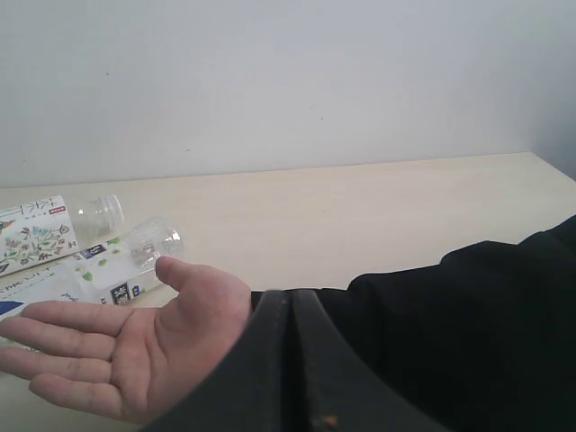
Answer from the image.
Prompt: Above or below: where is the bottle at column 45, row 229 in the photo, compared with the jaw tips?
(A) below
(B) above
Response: B

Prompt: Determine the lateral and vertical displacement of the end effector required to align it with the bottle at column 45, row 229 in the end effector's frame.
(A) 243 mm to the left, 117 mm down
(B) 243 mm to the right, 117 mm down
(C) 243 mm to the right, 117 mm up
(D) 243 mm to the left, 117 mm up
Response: A

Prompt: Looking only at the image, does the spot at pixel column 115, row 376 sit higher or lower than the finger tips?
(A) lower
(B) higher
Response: A

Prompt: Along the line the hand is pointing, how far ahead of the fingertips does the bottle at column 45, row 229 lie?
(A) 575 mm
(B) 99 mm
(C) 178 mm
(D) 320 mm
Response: D

